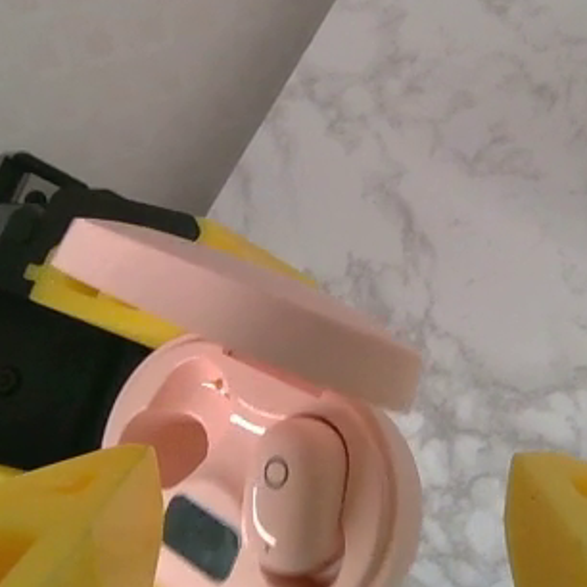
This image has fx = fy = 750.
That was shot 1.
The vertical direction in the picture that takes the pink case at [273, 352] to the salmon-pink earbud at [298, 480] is down.
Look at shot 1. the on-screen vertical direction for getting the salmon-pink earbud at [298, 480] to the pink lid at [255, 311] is up
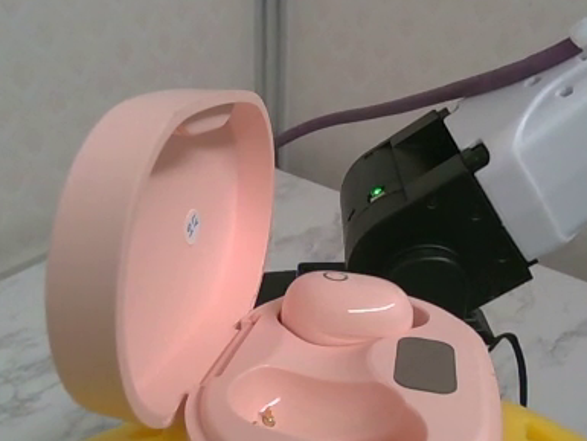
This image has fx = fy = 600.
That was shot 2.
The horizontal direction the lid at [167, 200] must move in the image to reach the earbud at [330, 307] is right.
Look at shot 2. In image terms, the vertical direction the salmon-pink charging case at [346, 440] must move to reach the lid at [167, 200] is up.
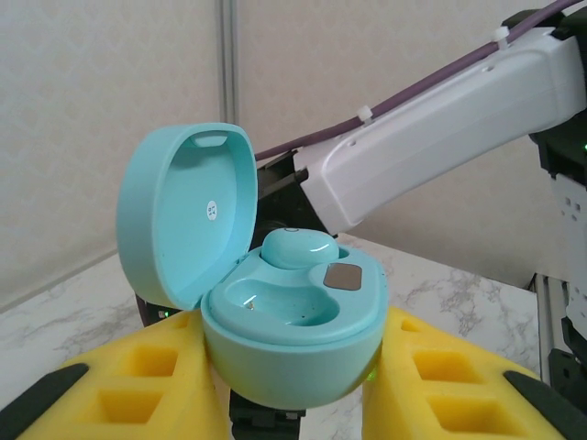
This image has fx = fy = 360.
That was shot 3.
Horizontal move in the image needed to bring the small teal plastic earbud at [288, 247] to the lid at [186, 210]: left.
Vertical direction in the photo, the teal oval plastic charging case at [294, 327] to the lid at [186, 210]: up.
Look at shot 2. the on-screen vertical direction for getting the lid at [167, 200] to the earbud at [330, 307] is down
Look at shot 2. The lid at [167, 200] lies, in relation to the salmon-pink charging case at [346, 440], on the left side of it in the image.
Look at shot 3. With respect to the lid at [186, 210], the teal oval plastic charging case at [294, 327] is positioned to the right in the frame.
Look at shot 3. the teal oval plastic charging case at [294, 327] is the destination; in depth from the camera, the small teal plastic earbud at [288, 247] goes closer
